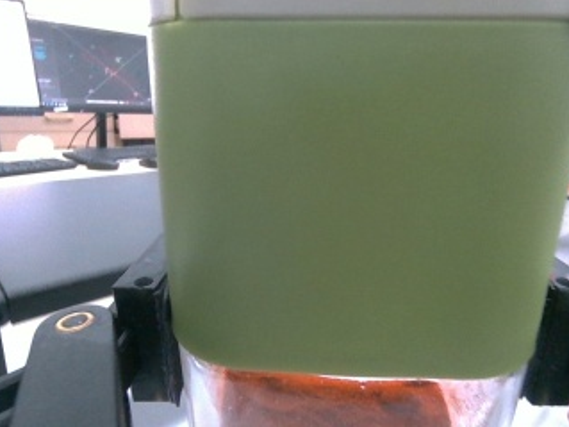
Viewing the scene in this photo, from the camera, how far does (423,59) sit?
4.9cm

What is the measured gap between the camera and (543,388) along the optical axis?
0.075 metres

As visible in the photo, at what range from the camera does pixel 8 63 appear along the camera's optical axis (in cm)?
125.8

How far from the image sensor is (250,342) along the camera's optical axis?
2.52 inches

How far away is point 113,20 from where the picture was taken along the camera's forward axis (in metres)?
2.625

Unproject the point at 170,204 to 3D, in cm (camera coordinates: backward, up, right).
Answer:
(-6.1, 0.1, -1.8)

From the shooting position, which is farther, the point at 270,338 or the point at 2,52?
the point at 2,52

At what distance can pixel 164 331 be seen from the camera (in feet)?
0.247

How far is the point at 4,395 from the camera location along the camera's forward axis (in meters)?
0.062

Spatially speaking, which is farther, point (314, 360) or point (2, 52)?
point (2, 52)

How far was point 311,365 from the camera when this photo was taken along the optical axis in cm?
6.4

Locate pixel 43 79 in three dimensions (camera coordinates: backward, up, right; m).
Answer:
(-1.366, 0.467, -0.838)

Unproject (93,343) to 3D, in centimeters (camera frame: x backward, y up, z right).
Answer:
(-6.3, -2.1, -3.1)

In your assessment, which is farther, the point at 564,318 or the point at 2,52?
the point at 2,52

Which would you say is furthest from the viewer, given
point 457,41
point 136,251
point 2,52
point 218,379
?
point 2,52

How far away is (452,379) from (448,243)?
0.024 metres

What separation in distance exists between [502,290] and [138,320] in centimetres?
6.3

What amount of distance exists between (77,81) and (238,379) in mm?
1640

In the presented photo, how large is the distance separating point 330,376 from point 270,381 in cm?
1.0

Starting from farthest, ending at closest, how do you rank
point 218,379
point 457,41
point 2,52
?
point 2,52, point 218,379, point 457,41

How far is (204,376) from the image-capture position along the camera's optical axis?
70mm

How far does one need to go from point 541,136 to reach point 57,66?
165.4 cm
